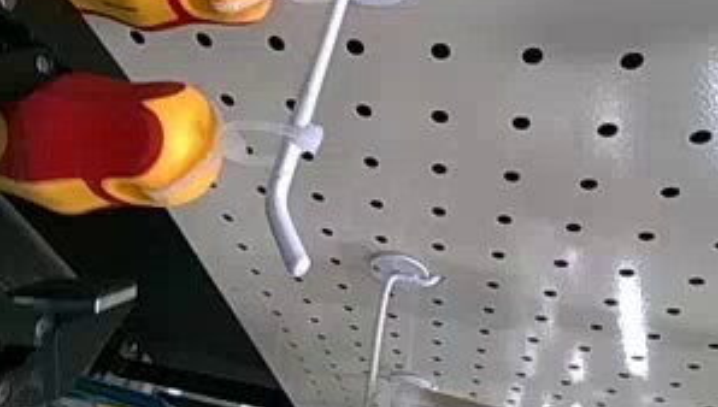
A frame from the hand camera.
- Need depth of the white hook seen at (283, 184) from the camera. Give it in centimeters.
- 10.2 cm
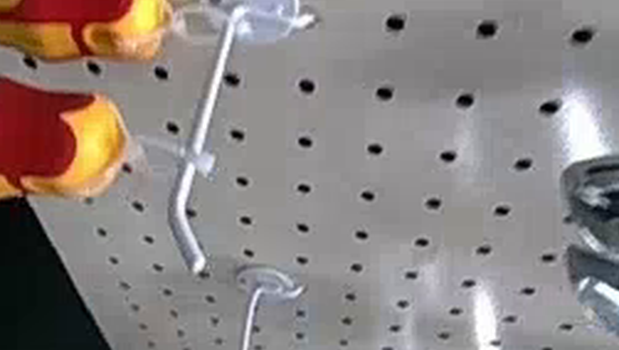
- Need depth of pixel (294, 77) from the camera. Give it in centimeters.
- 20.3 cm
